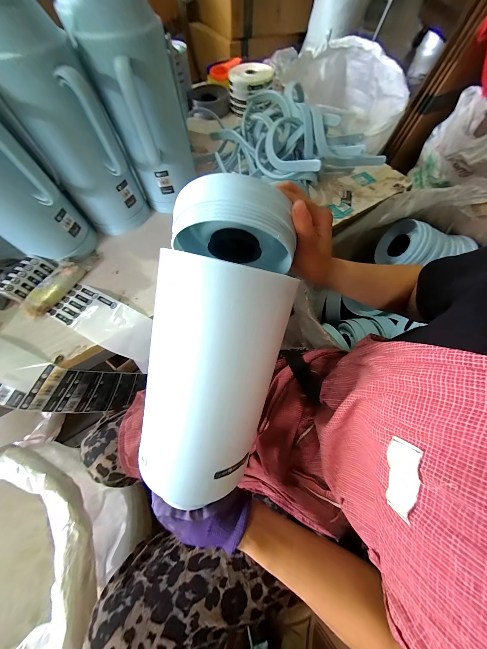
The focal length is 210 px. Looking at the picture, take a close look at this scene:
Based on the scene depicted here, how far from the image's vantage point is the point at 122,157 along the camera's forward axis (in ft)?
1.464

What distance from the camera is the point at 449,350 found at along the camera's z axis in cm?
17.1

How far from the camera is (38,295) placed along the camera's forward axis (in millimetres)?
457

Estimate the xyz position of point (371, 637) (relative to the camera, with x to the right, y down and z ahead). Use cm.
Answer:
(14.5, 35.5, 24.1)

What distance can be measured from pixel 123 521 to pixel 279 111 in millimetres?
1047

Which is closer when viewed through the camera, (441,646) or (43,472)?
(441,646)

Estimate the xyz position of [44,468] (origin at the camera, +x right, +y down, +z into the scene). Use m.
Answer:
(-0.393, 0.285, 0.419)

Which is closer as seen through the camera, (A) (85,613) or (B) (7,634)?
(A) (85,613)

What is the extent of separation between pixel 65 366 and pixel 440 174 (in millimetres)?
1733

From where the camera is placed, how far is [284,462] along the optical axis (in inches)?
14.44

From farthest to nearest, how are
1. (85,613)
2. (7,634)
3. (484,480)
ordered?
(7,634) > (85,613) > (484,480)

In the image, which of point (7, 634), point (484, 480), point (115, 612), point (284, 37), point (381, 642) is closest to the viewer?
point (484, 480)

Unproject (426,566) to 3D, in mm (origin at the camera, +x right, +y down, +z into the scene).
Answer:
(131, 173, 152)

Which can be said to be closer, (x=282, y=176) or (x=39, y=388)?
(x=39, y=388)

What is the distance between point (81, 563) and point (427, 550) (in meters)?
0.507

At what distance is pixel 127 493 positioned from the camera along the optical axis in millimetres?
488

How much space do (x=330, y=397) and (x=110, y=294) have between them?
494 mm

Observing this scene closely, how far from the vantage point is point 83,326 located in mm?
450

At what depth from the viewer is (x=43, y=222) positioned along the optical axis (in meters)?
0.446

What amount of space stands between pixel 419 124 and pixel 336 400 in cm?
161.1

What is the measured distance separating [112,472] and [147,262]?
43.3 centimetres

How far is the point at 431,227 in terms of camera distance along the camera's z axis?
0.630m

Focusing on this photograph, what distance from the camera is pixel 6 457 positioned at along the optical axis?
42.9 centimetres
